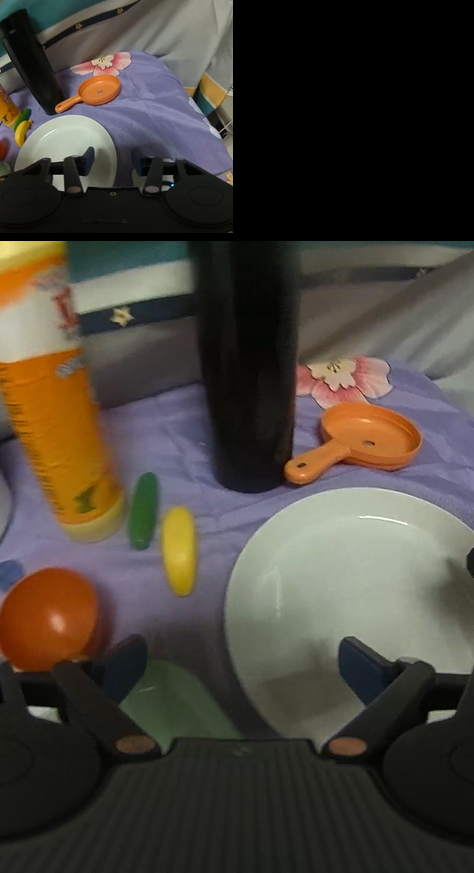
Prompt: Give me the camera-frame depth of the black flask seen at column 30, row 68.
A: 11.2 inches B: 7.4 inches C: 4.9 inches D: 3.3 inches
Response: B

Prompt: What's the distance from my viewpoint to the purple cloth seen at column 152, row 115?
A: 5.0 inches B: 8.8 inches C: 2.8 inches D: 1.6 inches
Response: B

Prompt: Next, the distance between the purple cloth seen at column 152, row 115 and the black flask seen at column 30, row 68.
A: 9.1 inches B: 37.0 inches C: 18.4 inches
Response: A

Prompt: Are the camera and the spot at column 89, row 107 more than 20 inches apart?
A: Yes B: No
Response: B

